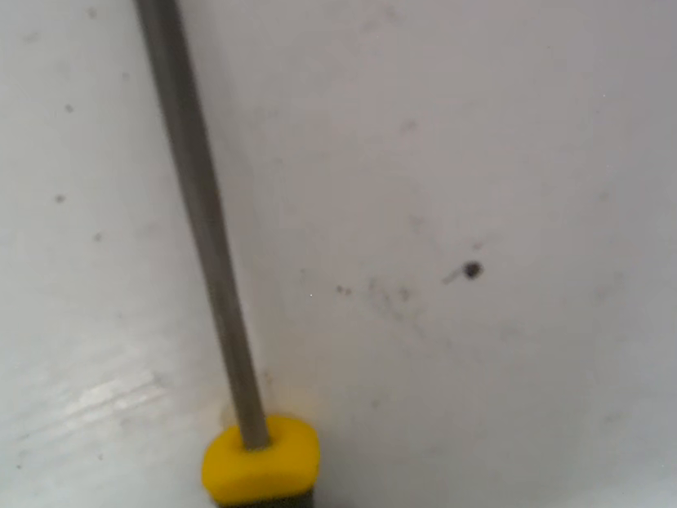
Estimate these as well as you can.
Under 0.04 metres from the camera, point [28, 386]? No
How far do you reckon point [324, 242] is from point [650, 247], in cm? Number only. 4.2
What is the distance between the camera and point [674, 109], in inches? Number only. 2.7
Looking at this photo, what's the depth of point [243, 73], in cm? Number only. 6.4
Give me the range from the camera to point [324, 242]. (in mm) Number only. 73
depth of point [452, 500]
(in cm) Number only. 9.1
